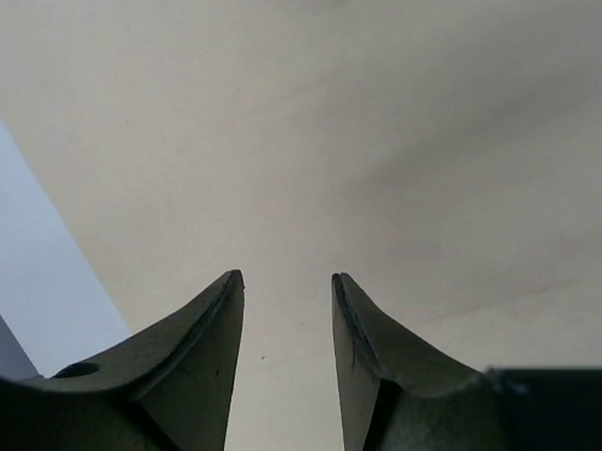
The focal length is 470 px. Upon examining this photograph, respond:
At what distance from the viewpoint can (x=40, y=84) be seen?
0.27 m

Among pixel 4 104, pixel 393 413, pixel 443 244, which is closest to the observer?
pixel 393 413

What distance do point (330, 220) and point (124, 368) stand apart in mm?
191

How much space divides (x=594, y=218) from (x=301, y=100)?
0.510ft

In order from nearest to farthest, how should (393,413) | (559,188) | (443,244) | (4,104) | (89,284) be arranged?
1. (393,413)
2. (559,188)
3. (443,244)
4. (4,104)
5. (89,284)

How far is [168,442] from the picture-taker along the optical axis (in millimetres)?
69

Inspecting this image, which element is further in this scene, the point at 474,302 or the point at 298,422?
the point at 298,422

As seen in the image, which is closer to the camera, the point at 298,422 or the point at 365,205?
the point at 365,205

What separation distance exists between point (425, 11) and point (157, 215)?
182 mm

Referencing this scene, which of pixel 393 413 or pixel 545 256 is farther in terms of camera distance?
pixel 545 256

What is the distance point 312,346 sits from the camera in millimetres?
286

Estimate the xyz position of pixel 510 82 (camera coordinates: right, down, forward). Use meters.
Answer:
(0.097, -0.066, 0.216)

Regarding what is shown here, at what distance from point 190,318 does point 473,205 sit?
7.02 inches

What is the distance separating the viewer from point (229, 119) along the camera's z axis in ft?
0.83

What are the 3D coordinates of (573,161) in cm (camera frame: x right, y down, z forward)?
(12.9, -3.0, 22.1)

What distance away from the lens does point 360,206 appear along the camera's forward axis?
0.25 metres

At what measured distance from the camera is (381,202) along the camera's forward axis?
248 mm

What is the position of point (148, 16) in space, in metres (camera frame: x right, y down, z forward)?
(-0.080, -0.109, 0.245)

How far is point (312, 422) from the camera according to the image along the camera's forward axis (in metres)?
0.30

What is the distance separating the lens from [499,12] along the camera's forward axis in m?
0.21

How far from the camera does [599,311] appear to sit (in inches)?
9.43

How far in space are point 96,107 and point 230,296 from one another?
0.20m

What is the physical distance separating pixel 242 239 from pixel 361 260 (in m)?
0.07
